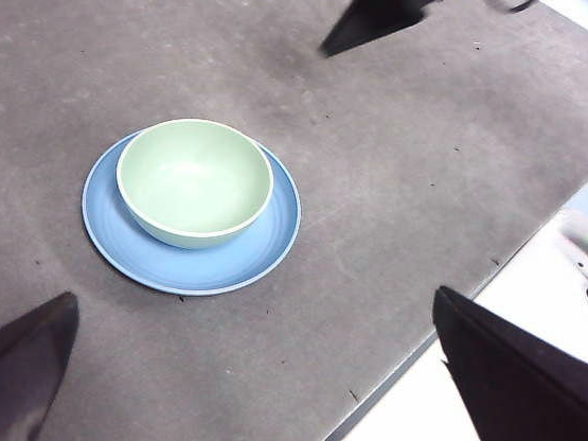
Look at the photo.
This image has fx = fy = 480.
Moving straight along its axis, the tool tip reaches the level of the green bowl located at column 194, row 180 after 34.8 centimetres.
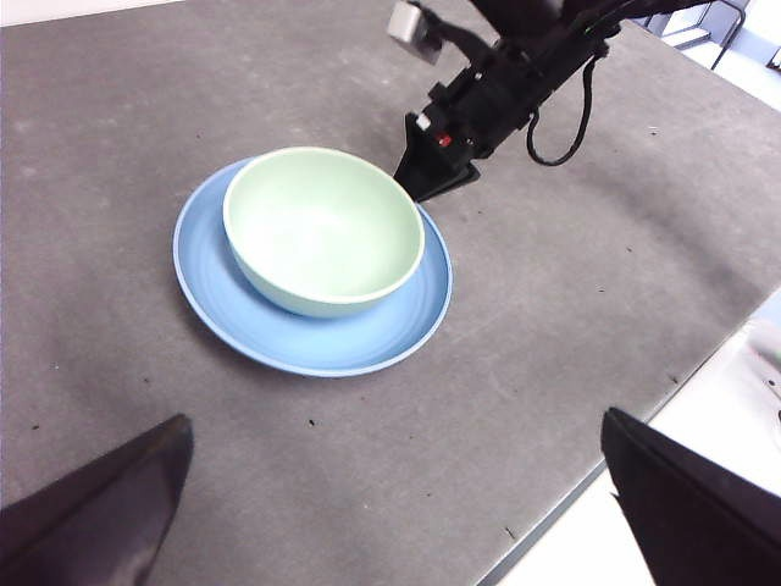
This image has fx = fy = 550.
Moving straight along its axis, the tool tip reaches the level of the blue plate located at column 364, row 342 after 28.4 centimetres.
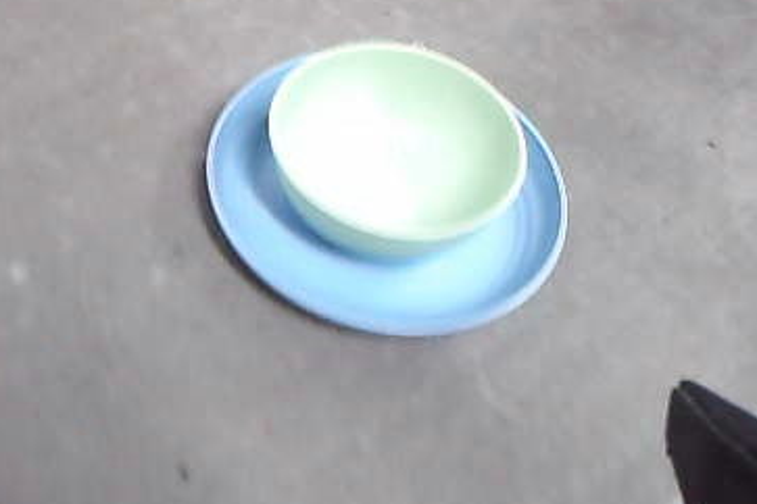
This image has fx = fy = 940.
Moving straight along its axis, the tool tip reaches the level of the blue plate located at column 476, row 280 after 34.7 centimetres.
